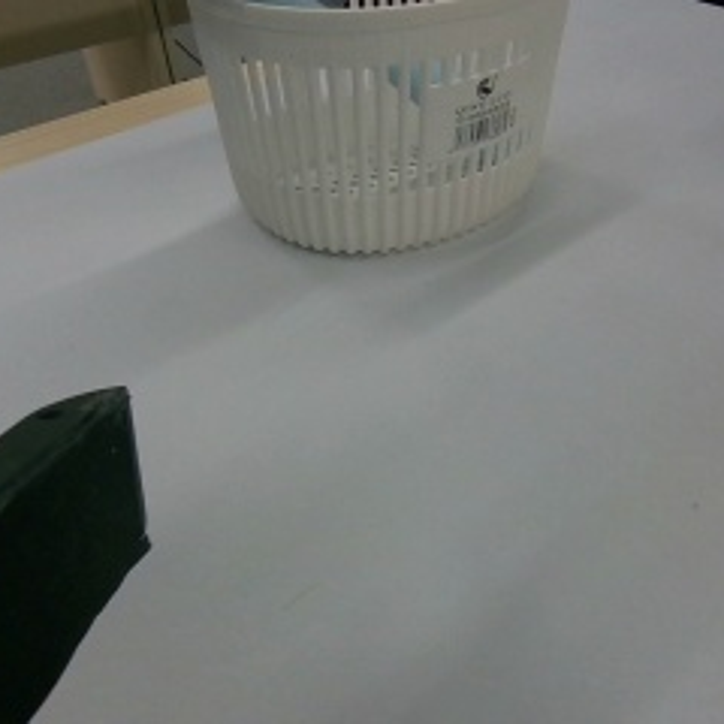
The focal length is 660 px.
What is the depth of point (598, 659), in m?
0.166
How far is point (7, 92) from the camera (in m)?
2.094
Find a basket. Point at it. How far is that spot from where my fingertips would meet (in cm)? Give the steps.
Where the fingertips would meet: pixel (460, 405), depth ≈ 11.4 cm
Basket: pixel (375, 122), depth ≈ 24.3 cm
Ahead = object depth - fingertip depth = 24.3 - 11.4 = 12.9 cm
Right of the fingertips ≈ -2.0 cm
Down from the fingertips ≈ -9.7 cm
Total distance = √(ahead² + right² + down²) = √(12.9² + (-2.0)² + (-9.7)²) = 16.3 cm
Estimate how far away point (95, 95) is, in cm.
217.2
